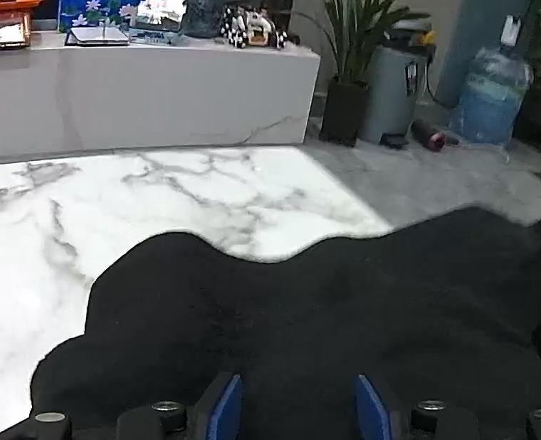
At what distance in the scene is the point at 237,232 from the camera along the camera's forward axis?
14.74 inches

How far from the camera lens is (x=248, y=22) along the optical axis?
1.506 meters

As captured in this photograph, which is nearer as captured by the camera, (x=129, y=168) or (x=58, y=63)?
(x=129, y=168)

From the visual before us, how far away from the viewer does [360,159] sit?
168.6 cm

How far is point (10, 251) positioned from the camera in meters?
0.312

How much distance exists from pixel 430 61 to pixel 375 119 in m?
0.450

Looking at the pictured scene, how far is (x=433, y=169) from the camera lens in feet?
5.692

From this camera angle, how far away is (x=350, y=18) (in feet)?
5.260

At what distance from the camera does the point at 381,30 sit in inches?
62.70

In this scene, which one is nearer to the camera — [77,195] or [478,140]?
[77,195]

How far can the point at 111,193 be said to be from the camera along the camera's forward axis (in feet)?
1.301

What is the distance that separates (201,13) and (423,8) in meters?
0.891

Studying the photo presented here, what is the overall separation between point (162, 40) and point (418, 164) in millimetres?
925

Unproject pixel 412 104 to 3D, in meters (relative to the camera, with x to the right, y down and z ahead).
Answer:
(0.494, -0.412, 1.797)

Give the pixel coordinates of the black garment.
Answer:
(327, 312)

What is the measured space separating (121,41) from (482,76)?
138.1 cm

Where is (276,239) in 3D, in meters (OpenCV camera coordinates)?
(0.004, 0.014, 0.376)

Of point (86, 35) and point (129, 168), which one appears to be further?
point (86, 35)
